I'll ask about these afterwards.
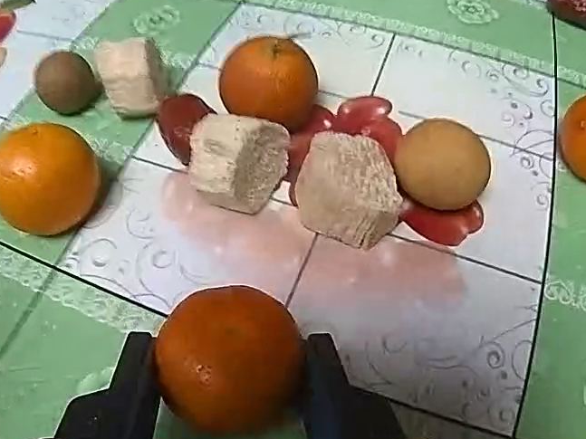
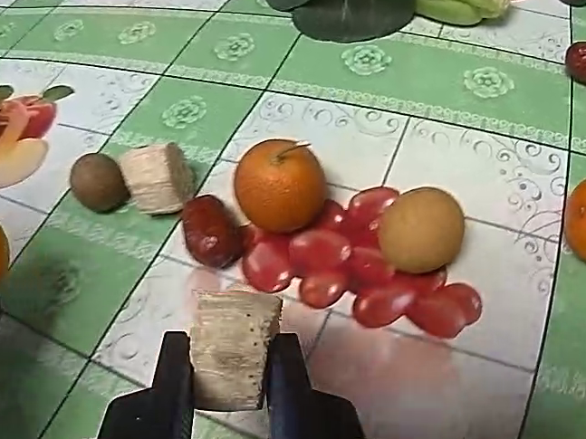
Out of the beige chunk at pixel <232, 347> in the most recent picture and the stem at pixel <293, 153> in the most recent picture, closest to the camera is the beige chunk.
